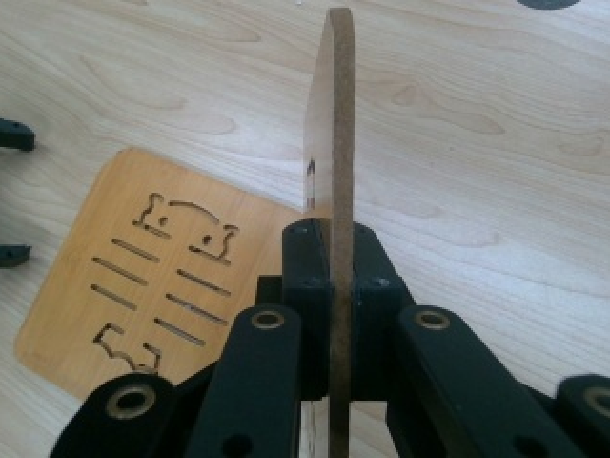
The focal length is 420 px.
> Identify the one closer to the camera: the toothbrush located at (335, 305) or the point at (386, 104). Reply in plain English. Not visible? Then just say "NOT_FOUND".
NOT_FOUND
> Work out how far the board located at (332, 144) is from the point at (174, 193). Reply in plain English. Not visible? Then just say "NOT_FOUND".
Straight line: 18.9 centimeters.
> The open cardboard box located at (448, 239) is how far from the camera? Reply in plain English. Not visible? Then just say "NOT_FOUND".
NOT_FOUND
> Need depth of the point at (0, 401) from the camera. Reply in plain English.
Around 24.5 centimeters.
> What's the camera's distance to the point at (206, 252)? Reply in plain English.
I'd say 23.7 centimeters.
